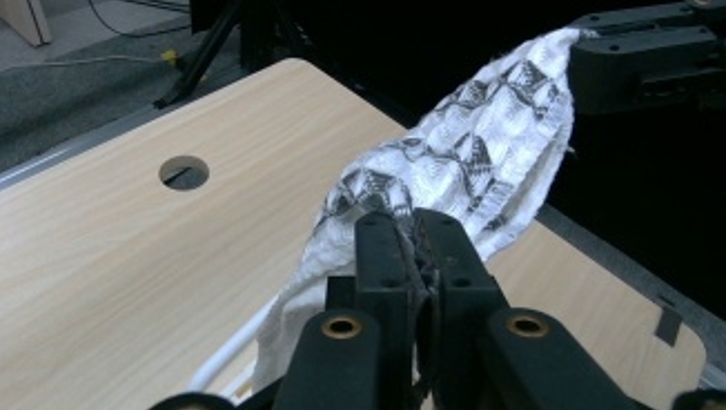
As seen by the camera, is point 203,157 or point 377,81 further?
point 377,81

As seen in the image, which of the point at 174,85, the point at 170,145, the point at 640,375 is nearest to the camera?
the point at 640,375

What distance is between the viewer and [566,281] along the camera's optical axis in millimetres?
508

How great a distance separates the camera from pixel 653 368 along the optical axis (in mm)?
460

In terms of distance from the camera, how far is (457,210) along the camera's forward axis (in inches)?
4.96

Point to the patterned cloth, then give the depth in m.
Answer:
(473,159), 0.132 m

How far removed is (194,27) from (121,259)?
4.087ft

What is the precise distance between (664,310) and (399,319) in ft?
1.780

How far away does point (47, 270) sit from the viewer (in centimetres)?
40.3

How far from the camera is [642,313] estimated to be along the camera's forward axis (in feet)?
1.642

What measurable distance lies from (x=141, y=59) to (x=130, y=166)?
122.9 centimetres

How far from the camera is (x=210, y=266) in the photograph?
17.20 inches

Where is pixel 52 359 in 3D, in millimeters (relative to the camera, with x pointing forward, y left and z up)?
(360, 234, -117)

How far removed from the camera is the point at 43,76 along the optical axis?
1.408 m

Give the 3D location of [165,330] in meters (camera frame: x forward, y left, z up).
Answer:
(0.391, 0.160, -0.102)

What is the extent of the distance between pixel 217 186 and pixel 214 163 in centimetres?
3.1

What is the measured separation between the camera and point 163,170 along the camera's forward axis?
501mm

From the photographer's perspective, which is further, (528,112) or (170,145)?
(170,145)
